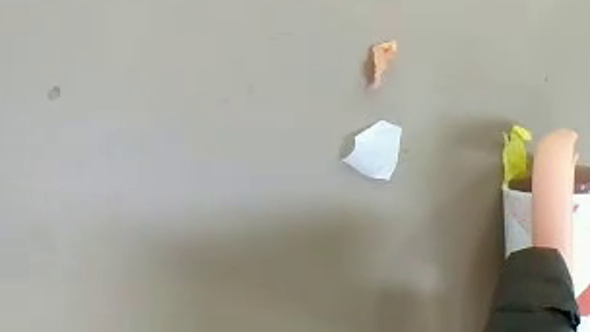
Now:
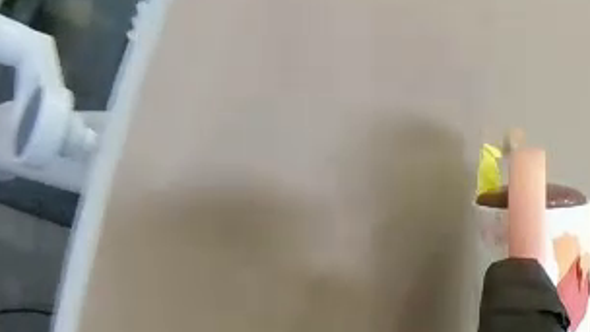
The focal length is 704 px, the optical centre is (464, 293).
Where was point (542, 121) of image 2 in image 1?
[444, 33]
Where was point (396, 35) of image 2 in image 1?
out of view
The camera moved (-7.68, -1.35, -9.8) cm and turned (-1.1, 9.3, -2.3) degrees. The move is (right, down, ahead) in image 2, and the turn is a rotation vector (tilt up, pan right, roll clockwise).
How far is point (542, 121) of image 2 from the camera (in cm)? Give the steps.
Match in image 1: (444, 33)
Lens distortion: too large to triangulate
Estimated depth ≈ 32.2 cm
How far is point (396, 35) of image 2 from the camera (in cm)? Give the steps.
Match in image 1: out of view, so can't triangulate
Estimated depth ≈ 23.7 cm
